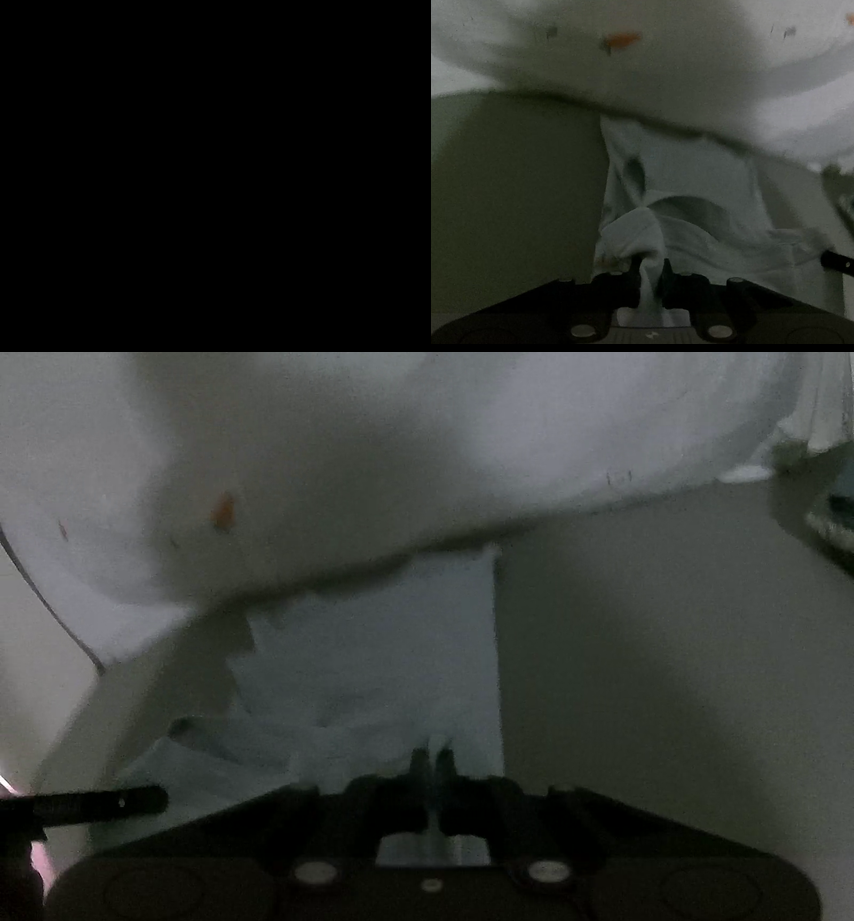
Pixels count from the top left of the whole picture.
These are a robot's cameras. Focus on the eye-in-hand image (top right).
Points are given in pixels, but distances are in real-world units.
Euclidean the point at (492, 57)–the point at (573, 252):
45 cm
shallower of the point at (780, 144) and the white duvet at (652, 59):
the white duvet at (652, 59)
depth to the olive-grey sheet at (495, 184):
26 cm
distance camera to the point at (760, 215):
35 cm
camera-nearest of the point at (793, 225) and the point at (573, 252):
the point at (573, 252)
